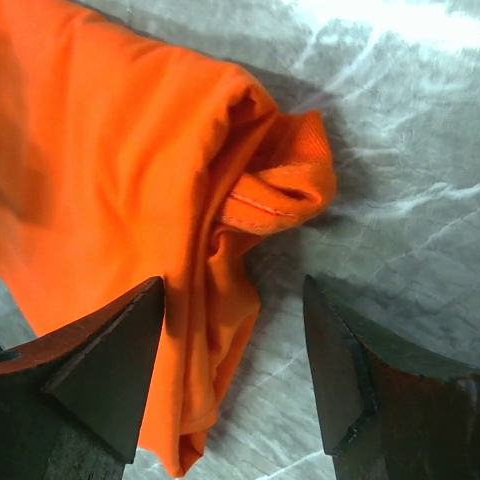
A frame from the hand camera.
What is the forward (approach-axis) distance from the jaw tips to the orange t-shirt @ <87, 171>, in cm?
4.7 cm.
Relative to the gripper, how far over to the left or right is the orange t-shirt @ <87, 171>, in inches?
Left 2.5 in.
